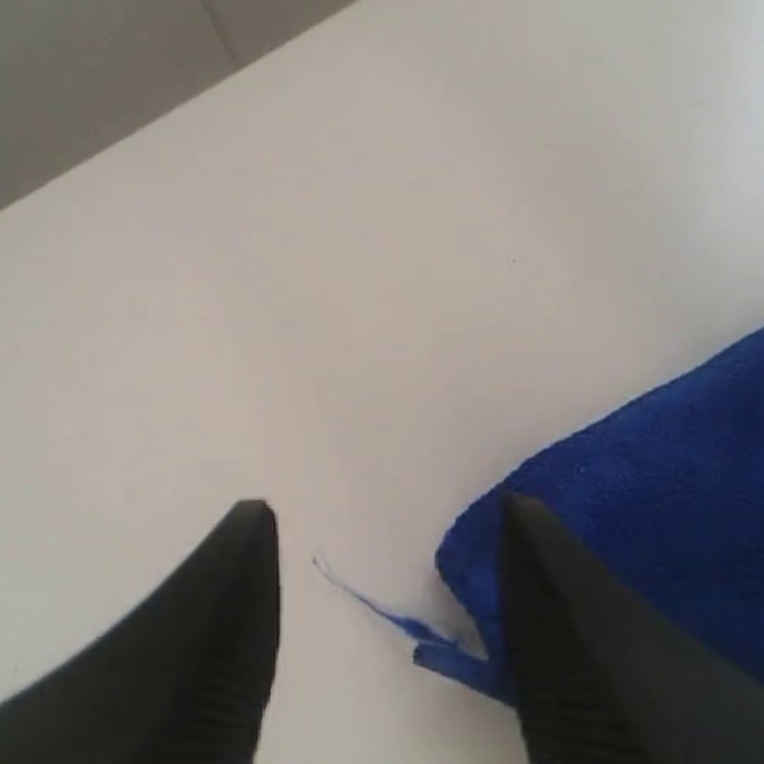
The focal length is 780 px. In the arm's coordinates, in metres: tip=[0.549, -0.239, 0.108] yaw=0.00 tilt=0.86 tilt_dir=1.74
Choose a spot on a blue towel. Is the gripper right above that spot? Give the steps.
Blue towel: pixel (731, 492)
Where the gripper would land: (452, 637)
Offset right in the picture ~ 0.071 m
Offset up in the picture ~ 0.032 m
Picture right, in the arm's axes = (cos(yaw), sin(yaw)) = (cos(0.00), sin(0.00)) = (1.000, 0.000)
Picture up, in the arm's axes = (-sin(yaw), cos(yaw)) = (0.000, 1.000)
Move = offset right * picture right + offset up * picture up = 0.071 * (1.000, 0.000) + 0.032 * (0.000, 1.000) = (0.071, 0.032) m
Goal = tip + move = (0.549, -0.239) + (0.071, 0.032) = (0.620, -0.207) m
Length of the move = sqrt(0.071**2 + 0.032**2) = 0.078 m
Lined up (within 0.02 m)? 0.078 >= 0.02, so no
